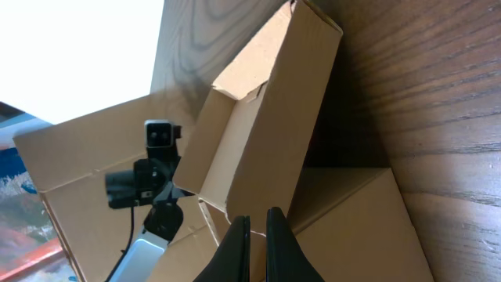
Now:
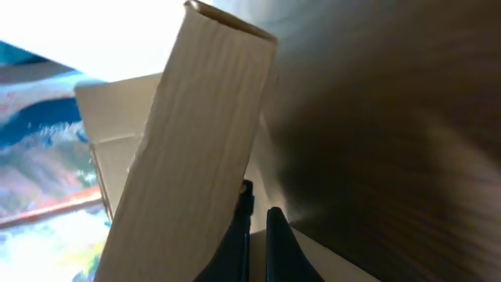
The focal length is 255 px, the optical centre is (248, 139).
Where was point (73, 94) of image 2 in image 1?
[13, 144]
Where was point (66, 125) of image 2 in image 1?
[8, 179]
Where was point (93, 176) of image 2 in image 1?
[48, 229]
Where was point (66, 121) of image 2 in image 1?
[6, 175]
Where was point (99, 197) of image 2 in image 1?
[59, 250]
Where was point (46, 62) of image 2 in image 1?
out of view
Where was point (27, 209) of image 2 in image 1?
out of view
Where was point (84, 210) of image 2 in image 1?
[42, 270]
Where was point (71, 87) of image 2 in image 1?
[10, 137]
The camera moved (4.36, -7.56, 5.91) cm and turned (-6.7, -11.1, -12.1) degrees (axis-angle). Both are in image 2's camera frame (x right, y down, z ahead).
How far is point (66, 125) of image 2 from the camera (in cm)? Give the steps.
Same point in image 1: (8, 179)
Lens distortion: small
Without the rotation = (8, 179) rotated by (6.7, 11.1, 12.1) degrees = (88, 106)
Shift in x = 88 − 66 = 22 px
Pixels from centre = 88 − 248 = -160 px
Depth = (focal length × move right − pixels from centre × move ahead) / shift = (255 × 4.36 − (-160) × 5.91) / 22 = (1111.8 − (-945.6)) / 22 = 2057.4 / 22 = 93.5 cm
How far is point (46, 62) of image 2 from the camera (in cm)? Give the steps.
Same point in image 1: out of view, so can't triangulate
Depth ≈ 90.6 cm
